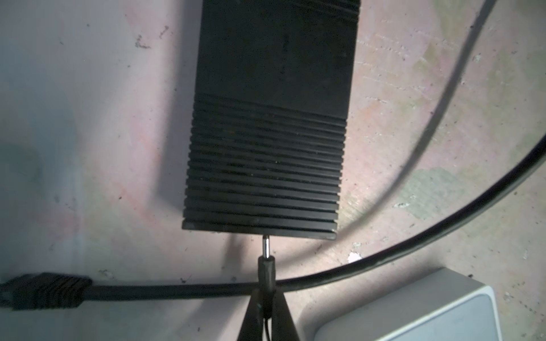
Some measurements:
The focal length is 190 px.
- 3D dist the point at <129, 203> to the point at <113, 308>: 51 mm.
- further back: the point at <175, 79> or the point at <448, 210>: The point at <448, 210>.
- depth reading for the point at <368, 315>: 115 mm.
